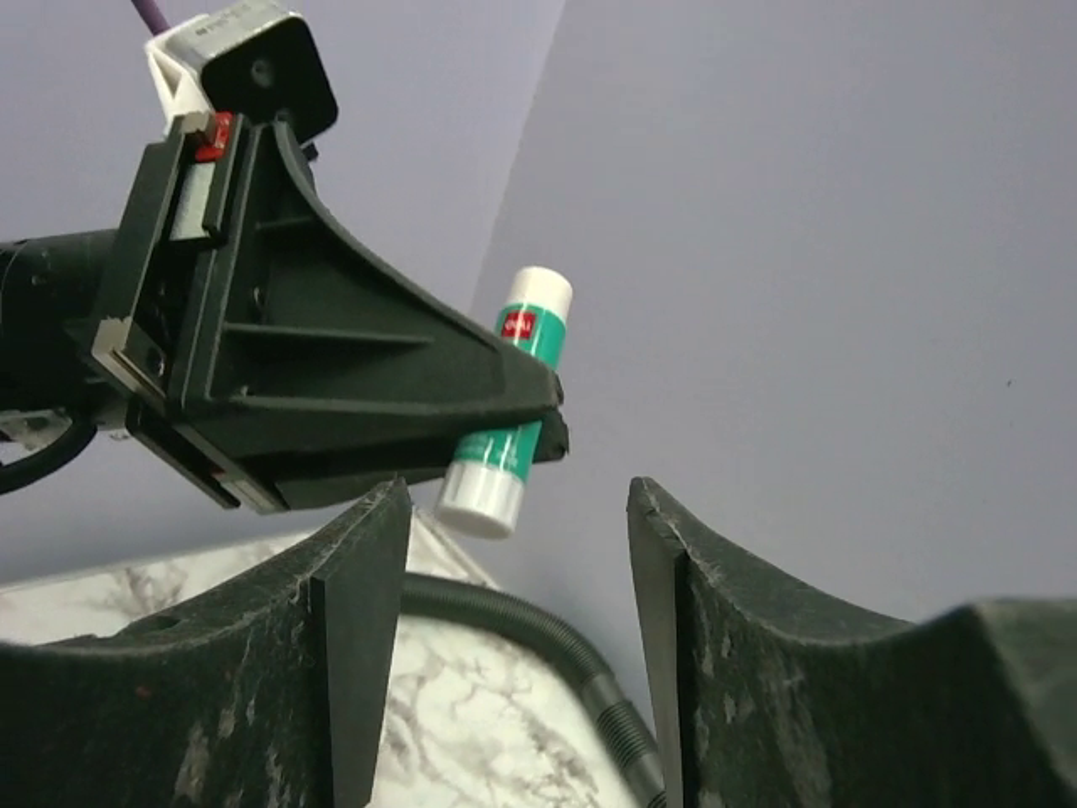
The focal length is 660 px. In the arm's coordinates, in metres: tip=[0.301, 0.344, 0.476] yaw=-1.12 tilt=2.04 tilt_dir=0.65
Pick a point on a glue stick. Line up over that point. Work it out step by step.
Glue stick: pixel (483, 483)
Spot straight below the gripper: (510, 512)
Error right in the picture ~ -0.008 m
Error up in the picture ~ 0.003 m
Picture right, in the arm's axes = (cos(yaw), sin(yaw)) = (cos(-1.12), sin(-1.12)) = (0.436, -0.900)
Picture up, in the arm's axes = (-sin(yaw), cos(yaw)) = (0.900, 0.436)
Move = error right * picture right + error up * picture up = -0.008 * (0.436, -0.900) + 0.003 * (0.900, 0.436) = (-0.001, 0.009) m
Target = tip + move = (0.301, 0.344) + (-0.001, 0.009) = (0.300, 0.353) m
Distance to move = sqrt((-0.001)**2 + 0.009**2) = 0.009 m
Already lined up (within 0.02 m)? 0.009 < 0.02, so yes
